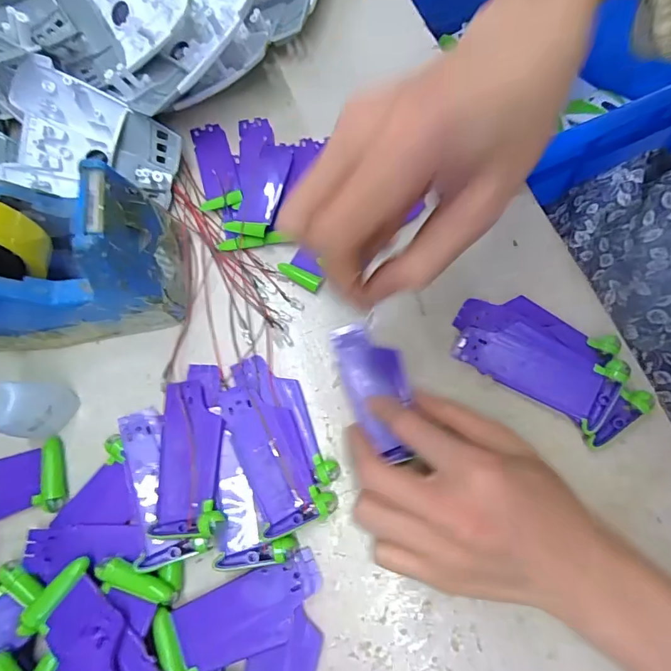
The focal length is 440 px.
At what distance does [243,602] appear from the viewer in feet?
0.787

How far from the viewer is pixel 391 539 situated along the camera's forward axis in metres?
0.213

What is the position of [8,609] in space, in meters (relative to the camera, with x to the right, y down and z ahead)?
(-0.181, 0.152, 0.245)

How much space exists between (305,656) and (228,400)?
0.470 ft

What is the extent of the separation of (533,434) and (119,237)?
0.856 ft

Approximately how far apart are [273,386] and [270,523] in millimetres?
79

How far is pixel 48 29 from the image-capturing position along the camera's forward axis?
0.292 m

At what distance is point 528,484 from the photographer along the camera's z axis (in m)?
0.208

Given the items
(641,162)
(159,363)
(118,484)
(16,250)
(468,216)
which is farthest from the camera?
(641,162)

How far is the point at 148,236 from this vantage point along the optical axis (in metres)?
0.260

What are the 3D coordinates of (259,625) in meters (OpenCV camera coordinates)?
(-0.040, 0.154, 0.234)

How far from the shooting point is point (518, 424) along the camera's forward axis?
0.266 m

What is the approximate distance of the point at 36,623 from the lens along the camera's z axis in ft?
0.758

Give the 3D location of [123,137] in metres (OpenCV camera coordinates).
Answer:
(-0.150, -0.140, 0.312)

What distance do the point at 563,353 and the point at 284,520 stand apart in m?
0.188

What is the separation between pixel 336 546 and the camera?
9.89 inches

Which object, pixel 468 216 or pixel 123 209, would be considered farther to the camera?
pixel 123 209

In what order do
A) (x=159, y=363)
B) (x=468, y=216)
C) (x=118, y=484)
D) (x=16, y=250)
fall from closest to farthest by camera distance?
(x=468, y=216) < (x=16, y=250) < (x=118, y=484) < (x=159, y=363)

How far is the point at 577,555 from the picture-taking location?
7.88 inches

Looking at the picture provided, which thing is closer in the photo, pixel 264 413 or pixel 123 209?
pixel 123 209

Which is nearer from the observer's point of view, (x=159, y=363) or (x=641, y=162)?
(x=159, y=363)

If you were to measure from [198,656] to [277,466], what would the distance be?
102 millimetres

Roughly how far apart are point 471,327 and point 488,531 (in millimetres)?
124
